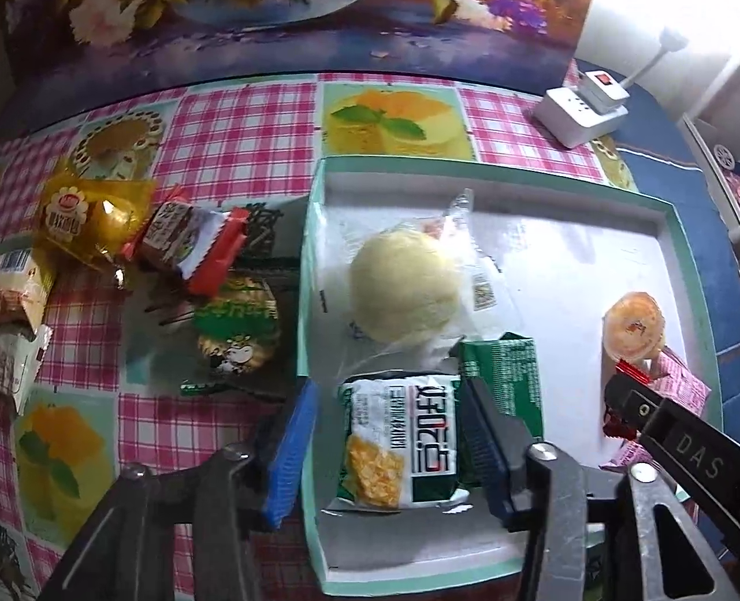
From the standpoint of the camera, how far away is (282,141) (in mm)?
230

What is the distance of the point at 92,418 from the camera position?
6.26 inches

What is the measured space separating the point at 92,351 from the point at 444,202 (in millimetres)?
248

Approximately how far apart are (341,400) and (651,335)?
18.1cm

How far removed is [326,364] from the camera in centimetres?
17.3

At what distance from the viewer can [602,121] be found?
23.6 cm

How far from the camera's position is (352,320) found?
175 mm

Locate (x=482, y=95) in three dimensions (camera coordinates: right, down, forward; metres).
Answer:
(0.099, -0.183, 0.267)

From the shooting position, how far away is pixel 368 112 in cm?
24.7

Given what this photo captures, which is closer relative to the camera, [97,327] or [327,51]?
[97,327]

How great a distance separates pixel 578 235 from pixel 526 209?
45 millimetres

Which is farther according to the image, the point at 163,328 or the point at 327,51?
the point at 327,51

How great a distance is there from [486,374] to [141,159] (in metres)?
0.283

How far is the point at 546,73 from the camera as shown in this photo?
0.838 feet

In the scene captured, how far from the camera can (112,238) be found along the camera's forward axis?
0.549 ft

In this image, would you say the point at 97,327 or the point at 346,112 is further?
the point at 346,112

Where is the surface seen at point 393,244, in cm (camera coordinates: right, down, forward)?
(1.1, -2.6, 16.1)
